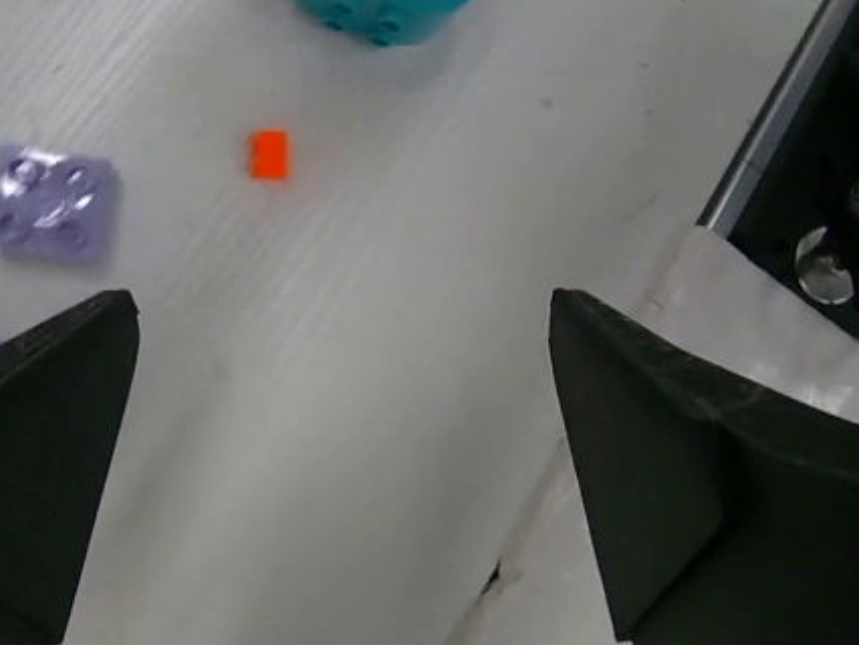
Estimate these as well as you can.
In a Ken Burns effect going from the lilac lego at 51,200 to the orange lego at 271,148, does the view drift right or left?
Right.
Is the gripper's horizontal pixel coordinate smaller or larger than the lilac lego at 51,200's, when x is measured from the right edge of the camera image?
Smaller.
